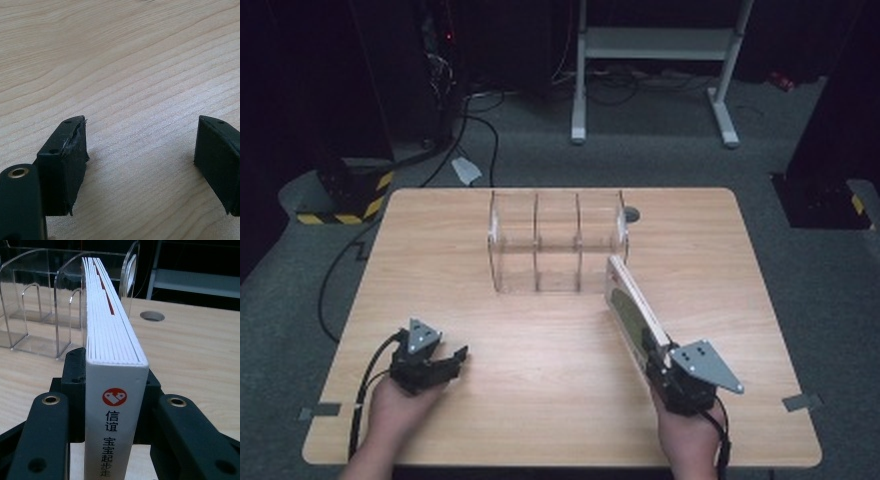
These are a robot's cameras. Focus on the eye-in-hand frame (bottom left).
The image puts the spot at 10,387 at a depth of 10.2 in.
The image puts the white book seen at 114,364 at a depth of 2.5 in.
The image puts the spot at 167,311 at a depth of 19.2 in.
